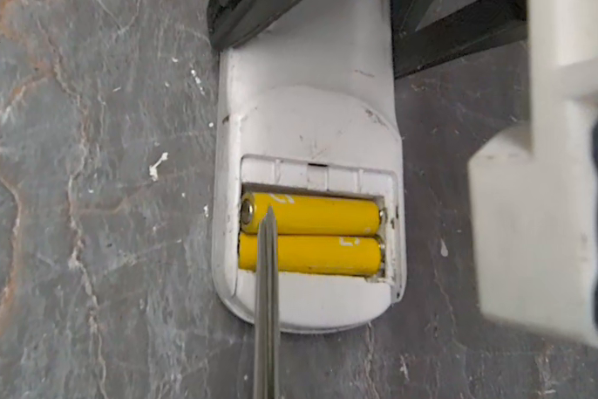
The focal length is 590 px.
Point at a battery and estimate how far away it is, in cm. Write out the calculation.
Pixel: (348, 216)
Edge pixels: (241, 212), (380, 220)
Span in the image = sqrt((380 - 241)^2 + (220 - 212)^2) = 139 px
True span: about 4.1 cm
Distance from the camera = focal length * true span / span in the image = 590 * 4.1 / 139 = 17.4 cm
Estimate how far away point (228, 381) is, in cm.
16.2
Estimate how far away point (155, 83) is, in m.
0.17
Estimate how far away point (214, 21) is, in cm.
17.3
